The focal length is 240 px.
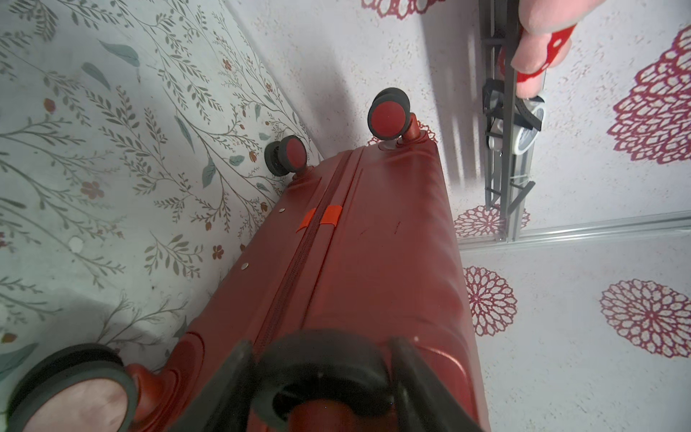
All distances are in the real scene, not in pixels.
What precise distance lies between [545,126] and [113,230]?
706mm

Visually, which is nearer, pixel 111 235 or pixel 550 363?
pixel 111 235

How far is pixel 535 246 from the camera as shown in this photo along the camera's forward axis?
0.768 m

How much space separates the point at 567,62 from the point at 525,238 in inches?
20.85

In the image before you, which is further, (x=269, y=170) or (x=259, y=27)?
(x=259, y=27)

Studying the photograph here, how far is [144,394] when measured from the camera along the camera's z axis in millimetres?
163

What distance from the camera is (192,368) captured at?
18.0 cm

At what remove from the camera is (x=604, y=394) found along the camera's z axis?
1.845 ft

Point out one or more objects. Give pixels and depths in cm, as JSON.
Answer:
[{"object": "red-and-black wheel", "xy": [387, 119], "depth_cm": 33.7}]

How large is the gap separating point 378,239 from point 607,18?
19.20 inches

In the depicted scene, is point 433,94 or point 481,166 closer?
point 433,94

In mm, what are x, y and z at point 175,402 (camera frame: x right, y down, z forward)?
(-108, 125, 170)

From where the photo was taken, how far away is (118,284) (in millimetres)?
202

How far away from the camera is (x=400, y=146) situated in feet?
1.212

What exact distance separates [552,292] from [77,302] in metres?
0.990

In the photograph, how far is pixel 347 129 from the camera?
567 millimetres

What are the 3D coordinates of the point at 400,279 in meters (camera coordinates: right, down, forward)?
(0.048, 0.041, 0.163)

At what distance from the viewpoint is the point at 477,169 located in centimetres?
61.0
